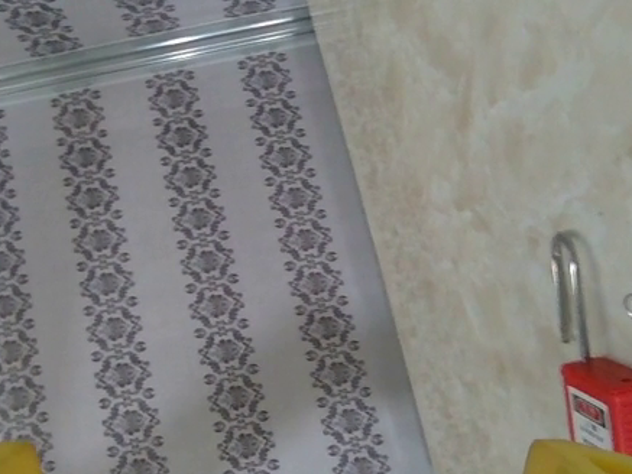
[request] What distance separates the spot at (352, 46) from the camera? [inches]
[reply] Maybe 22.8 in.
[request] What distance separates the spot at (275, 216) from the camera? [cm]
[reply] Its depth is about 76.6 cm.
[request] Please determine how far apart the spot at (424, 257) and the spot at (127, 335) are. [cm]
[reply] Somewhere around 41.3 cm.
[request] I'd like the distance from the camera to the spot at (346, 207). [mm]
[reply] The depth is 775 mm.
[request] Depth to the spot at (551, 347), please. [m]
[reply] The camera is 0.311 m from the spot at (551, 347).
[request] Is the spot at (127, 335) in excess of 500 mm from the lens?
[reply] Yes.
